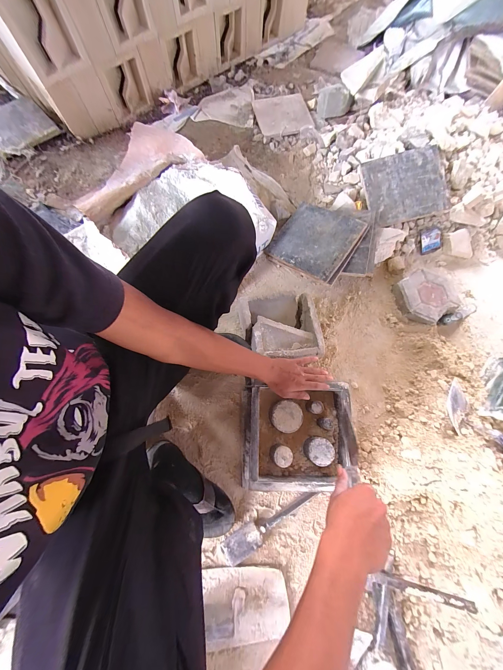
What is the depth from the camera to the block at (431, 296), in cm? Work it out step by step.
Edges: (402, 313), (449, 278)
Real span parallel to the image plane ≈ 20.2 cm
Apparent span = √((449 − 402)² + (313 − 278)²) = 59 px
Focal length ≈ 230 px
Distance from the camera = focal length × real span ÷ apparent span = 230 × 20.2 ÷ 59 = 78.7 cm
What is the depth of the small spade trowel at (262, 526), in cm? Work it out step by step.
Edges: (227, 564), (312, 492)
Real span parallel to the image plane ≈ 28.0 cm
Apparent span = √((312 − 227)² + (564 − 492)²) = 111 px
Distance from the camera = focal length × real span ÷ apparent span = 230 × 28.0 ÷ 111 = 58.0 cm
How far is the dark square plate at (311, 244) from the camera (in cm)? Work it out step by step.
Edges: (342, 210), (302, 274)
Real span parallel to the image plane ≈ 26.4 cm
Apparent span = √((342 − 302)² + (274 − 210)²) = 75 px
Distance from the camera = focal length × real span ÷ apparent span = 230 × 26.4 ÷ 75 = 81.0 cm
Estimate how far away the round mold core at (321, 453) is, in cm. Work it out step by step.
Edges: (303, 451), (335, 451)
Real span parallel to the image plane ≈ 7.6 cm
Apparent span = 335 − 303 = 32 px
Distance from the camera = focal length × real span ÷ apparent span = 230 × 7.6 ÷ 32 = 54.6 cm
